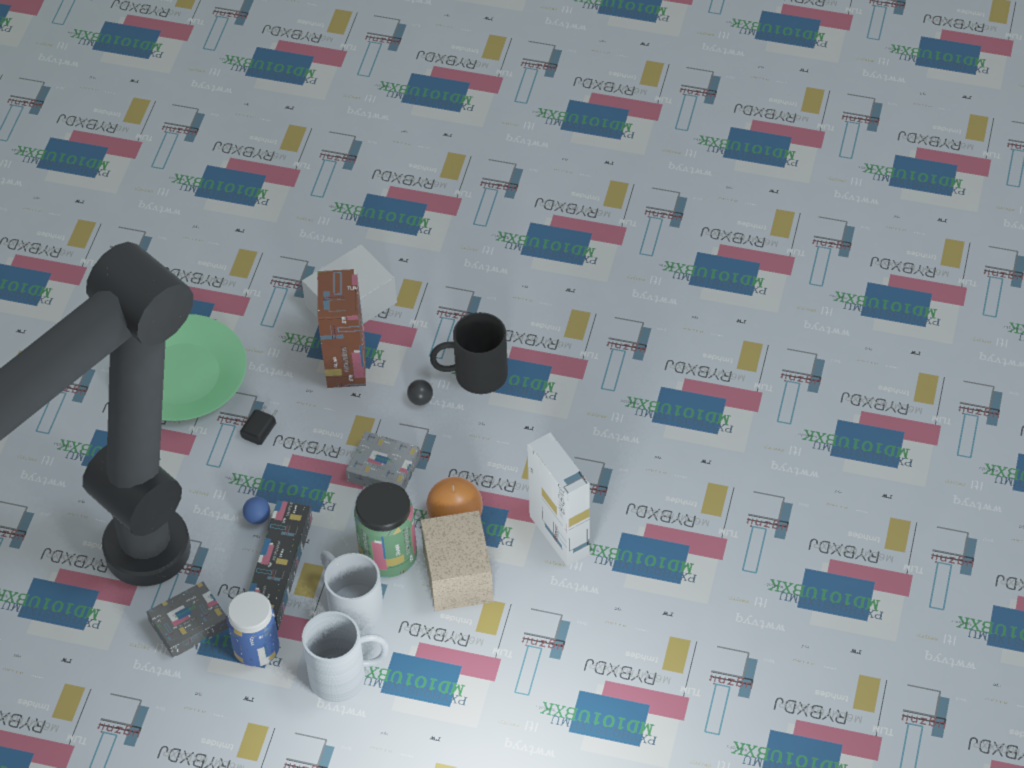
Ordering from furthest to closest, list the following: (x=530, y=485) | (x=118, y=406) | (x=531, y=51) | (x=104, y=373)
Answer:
(x=531, y=51) → (x=104, y=373) → (x=530, y=485) → (x=118, y=406)

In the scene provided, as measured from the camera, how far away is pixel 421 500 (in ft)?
12.415

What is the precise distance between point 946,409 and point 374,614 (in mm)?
903

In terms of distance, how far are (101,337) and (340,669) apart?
0.568m

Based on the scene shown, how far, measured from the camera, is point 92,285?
3340 millimetres

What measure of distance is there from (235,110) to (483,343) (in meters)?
0.645

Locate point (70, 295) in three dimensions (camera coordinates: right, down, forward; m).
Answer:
(-0.677, -0.136, 4.025)

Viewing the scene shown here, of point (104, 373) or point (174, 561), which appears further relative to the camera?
point (104, 373)

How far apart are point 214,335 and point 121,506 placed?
46.6 cm

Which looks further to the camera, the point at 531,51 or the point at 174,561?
the point at 531,51

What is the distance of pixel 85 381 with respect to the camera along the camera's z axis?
12.880 feet

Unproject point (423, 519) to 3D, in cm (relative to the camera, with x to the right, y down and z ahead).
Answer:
(-12.4, 19.0, 367.0)

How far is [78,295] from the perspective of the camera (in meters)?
4.024

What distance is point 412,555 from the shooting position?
12.118ft

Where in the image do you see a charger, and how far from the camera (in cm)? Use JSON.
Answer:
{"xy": [258, 426], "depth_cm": 384.1}

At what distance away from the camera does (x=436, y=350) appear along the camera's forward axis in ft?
12.626

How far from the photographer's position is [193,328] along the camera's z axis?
3.964 m

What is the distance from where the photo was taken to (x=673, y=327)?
3960mm
